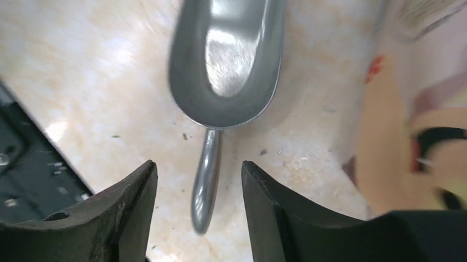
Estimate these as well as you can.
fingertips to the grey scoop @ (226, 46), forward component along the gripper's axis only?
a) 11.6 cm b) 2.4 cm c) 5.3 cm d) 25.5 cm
a) 11.6 cm
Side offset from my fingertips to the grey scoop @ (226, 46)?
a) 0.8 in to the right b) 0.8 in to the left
a) 0.8 in to the right
